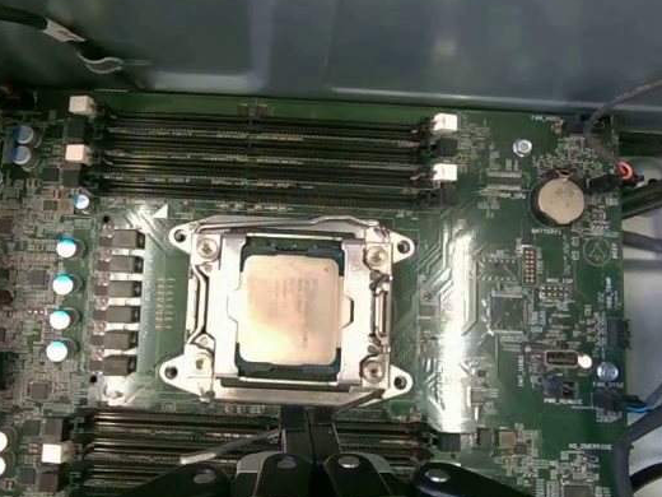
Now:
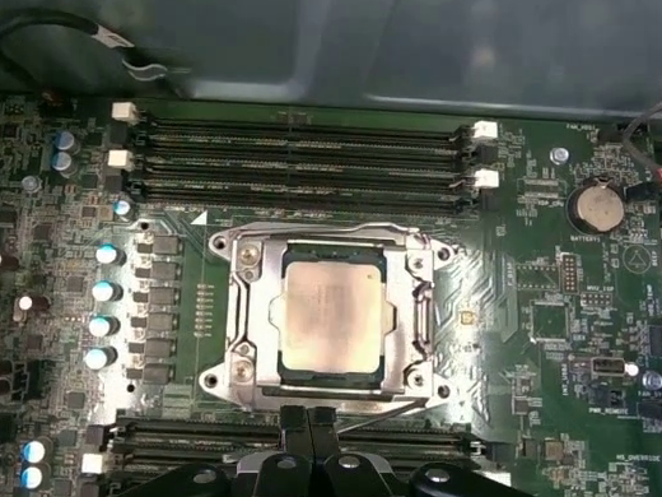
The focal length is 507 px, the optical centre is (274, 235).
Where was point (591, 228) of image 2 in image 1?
[551, 221]
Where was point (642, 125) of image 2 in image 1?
[604, 117]
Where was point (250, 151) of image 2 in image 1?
[210, 143]
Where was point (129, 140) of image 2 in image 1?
[87, 134]
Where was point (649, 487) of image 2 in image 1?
[600, 474]
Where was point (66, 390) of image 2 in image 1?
[30, 381]
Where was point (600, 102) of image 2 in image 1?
[564, 93]
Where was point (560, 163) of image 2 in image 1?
[524, 155]
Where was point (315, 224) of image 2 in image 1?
[275, 218]
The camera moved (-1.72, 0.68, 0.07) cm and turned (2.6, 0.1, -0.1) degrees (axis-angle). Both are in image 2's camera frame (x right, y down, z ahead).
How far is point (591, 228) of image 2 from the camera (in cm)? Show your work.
Match in image 1: (551, 221)
Lens distortion: small
Corrected for the turn = (551, 221) rotated by (-2.6, -0.1, 0.1) degrees = (550, 244)
Parallax in x = 550 - 591 = -41 px
Pixels from centre = 550 - 274 = 276 px
Depth = (focal length × move right - pixels from centre × move ahead) / parallax = (507 × (-1.72) - 276 × 0.07) / (-41) = (-872.04 - 19.32) / (-41) = -891.36 / (-41) = 21.7 cm
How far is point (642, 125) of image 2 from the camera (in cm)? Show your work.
Match in image 1: (604, 117)
Lens distortion: small
Corrected for the turn = (604, 117) rotated by (-2.6, -0.1, 0.1) degrees = (600, 142)
Parallax in x = 600 - 642 = -42 px
Pixels from centre = 600 - 274 = 326 px
Depth = (focal length × move right - pixels from centre × move ahead) / parallax = (507 × (-1.72) - 326 × 0.07) / (-42) = (-872.04 - 22.82) / (-42) = -894.86 / (-42) = 21.3 cm
